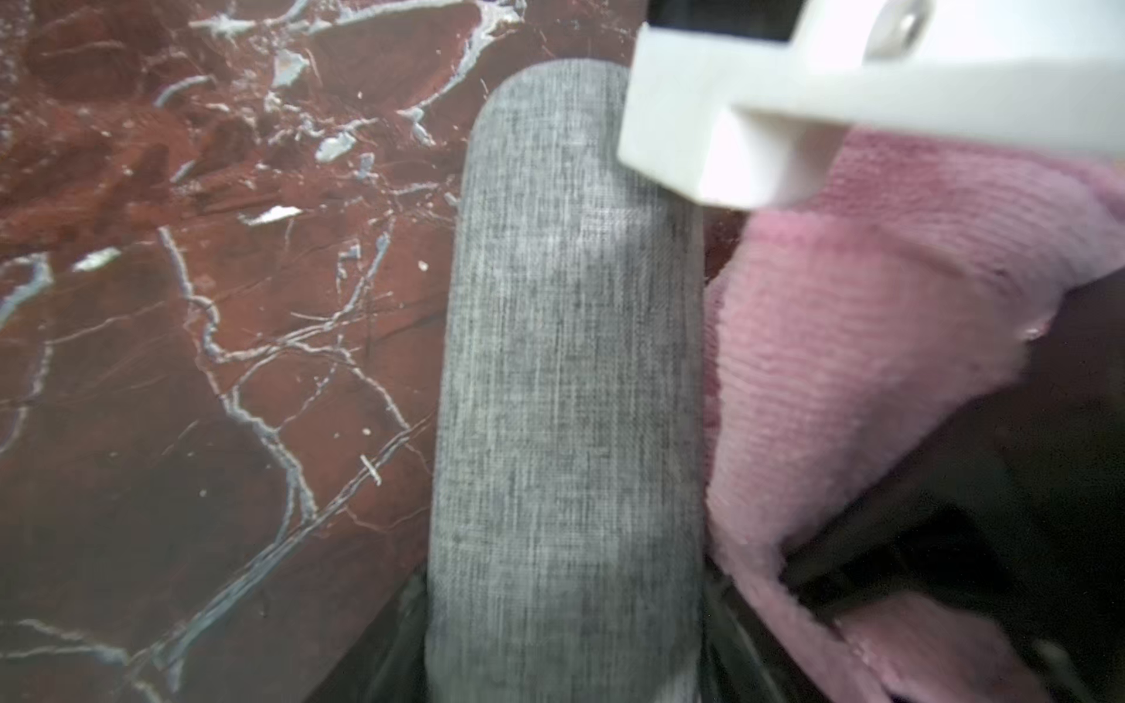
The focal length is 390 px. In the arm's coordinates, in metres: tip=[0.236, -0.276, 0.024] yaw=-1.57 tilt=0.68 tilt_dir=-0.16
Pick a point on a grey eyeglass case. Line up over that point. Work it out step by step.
Grey eyeglass case: pixel (566, 395)
Where the gripper would land: (561, 571)
Error right in the image: about -0.001 m
Error up in the image: about 0.038 m
Image right, in the arm's axes = (cos(yaw), sin(yaw)) = (cos(-1.57), sin(-1.57)) = (0.001, -1.000)
Image up, in the arm's axes = (-sin(yaw), cos(yaw)) = (1.000, 0.001)
Move = error right * image right + error up * image up = -0.001 * (0.001, -1.000) + 0.038 * (1.000, 0.001) = (0.038, 0.001) m
Target = tip + move = (0.236, -0.276) + (0.038, 0.001) = (0.274, -0.275) m
Length of the move = sqrt(0.038^2 + 0.001^2) = 0.038 m
Lined up before moving (within 0.02 m)? 0.038 >= 0.02, so no
